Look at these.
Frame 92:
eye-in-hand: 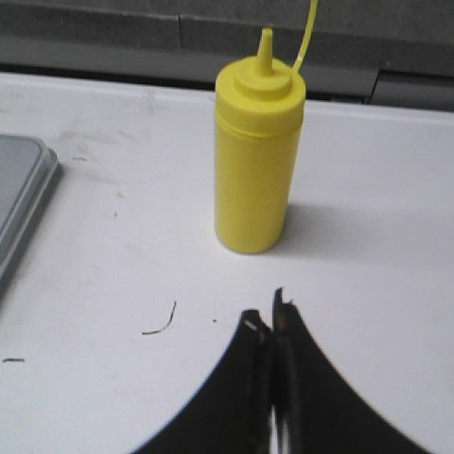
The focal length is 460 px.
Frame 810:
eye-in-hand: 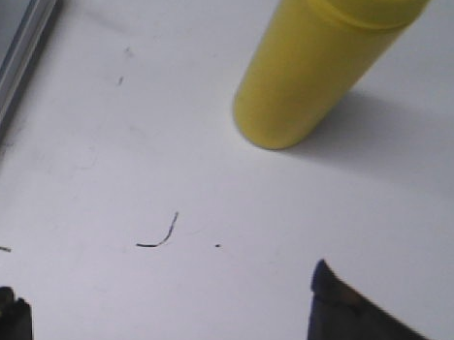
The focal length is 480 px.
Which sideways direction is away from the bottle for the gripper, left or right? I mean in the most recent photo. left
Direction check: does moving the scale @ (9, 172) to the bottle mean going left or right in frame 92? right
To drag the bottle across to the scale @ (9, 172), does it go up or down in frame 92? down
